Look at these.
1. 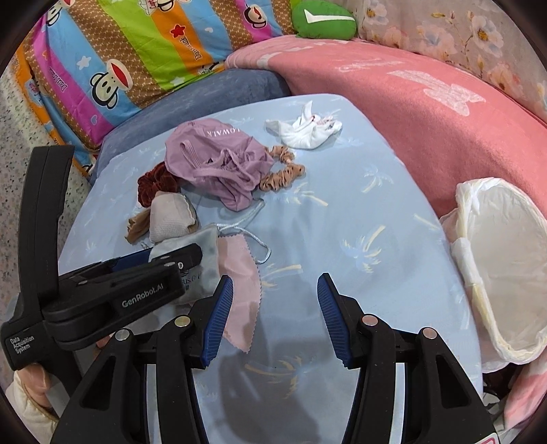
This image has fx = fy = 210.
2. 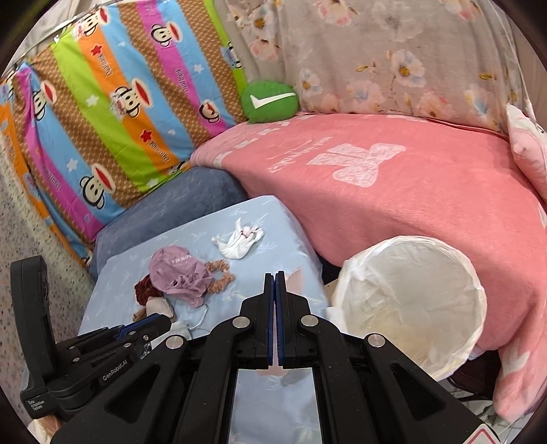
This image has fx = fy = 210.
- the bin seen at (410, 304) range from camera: 38.5 cm
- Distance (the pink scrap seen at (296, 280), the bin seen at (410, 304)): 28.6 cm
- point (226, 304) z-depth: 34.4 cm
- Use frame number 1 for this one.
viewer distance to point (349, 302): 9.2 cm
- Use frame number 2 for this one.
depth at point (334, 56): 73.6 cm
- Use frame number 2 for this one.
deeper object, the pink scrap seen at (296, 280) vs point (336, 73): point (336, 73)
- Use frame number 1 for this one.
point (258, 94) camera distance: 61.8 cm
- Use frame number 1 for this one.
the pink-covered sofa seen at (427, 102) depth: 25.4 cm
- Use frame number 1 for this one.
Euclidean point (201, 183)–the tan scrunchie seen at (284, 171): 9.3 cm
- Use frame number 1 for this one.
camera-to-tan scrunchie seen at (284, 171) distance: 23.6 cm
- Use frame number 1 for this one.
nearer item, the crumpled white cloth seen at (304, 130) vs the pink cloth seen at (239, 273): the pink cloth
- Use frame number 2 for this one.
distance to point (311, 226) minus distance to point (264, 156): -13.0 cm
